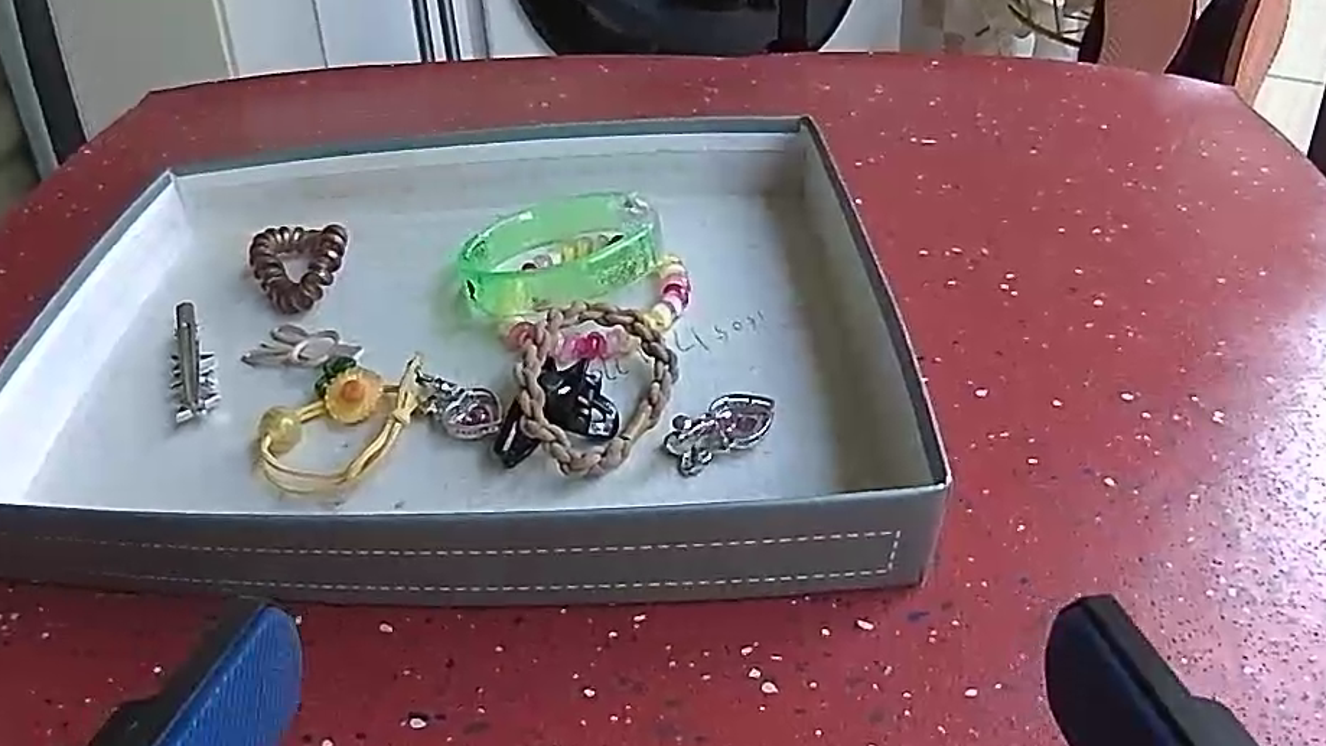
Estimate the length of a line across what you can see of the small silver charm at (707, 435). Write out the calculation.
True span: about 3.4 cm
Endpoints: (669, 454), (773, 404)
Span in pixels = sqrt((773 - 669)^2 + (454 - 404)^2) = 115 px
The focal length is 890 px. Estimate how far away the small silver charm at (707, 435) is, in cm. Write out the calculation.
Distance from the camera = focal length * true span / span in pixels = 890 * 3.4 / 115 = 26.3 cm
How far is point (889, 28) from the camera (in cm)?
121.1
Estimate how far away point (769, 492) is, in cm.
23.9
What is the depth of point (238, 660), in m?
0.093
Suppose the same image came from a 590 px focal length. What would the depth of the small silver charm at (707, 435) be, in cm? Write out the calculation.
Distance from the camera = focal length * true span / span in pixels = 590 * 3.4 / 115 = 17.4 cm
